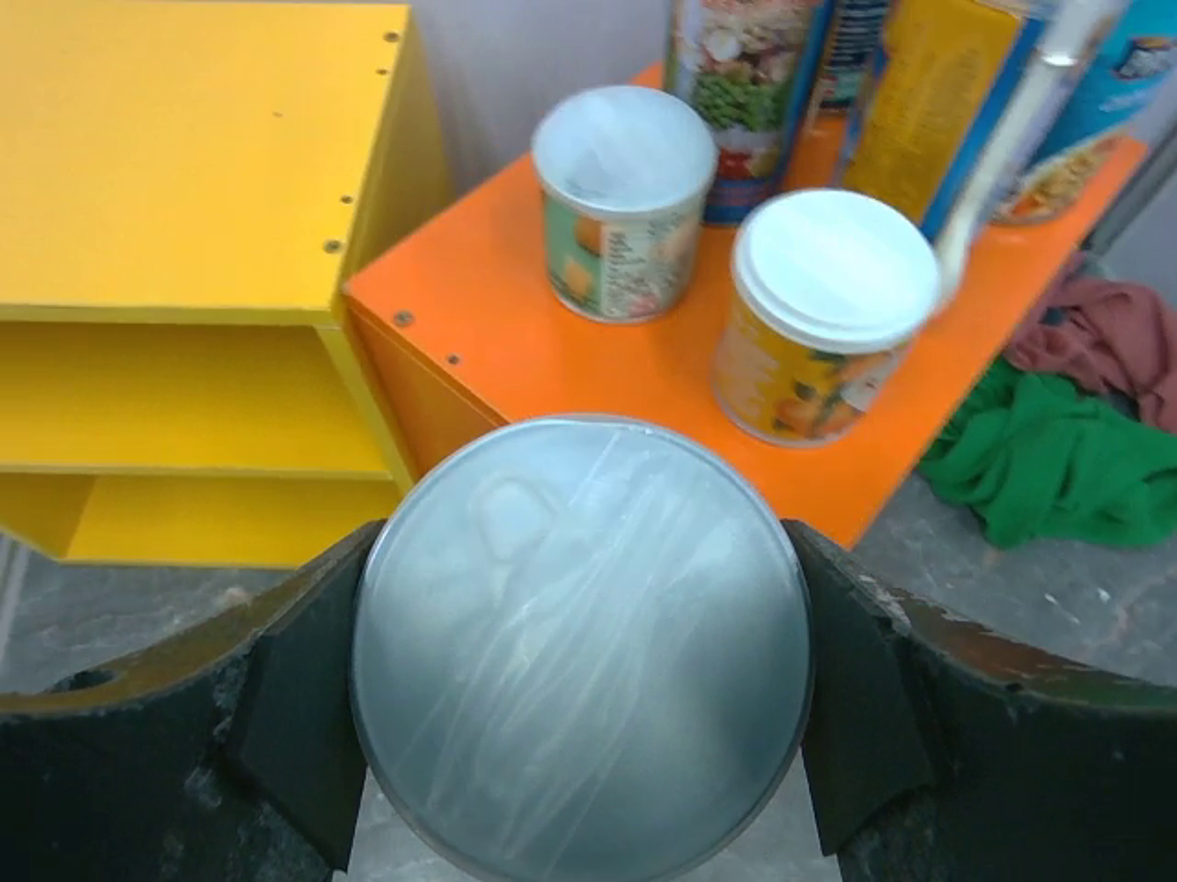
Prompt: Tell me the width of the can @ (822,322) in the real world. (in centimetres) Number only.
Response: 6.7

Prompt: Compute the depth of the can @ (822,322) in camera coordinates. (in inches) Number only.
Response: 8.8

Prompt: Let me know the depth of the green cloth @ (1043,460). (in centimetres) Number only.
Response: 58.0

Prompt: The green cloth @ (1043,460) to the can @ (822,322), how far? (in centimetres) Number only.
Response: 46.6

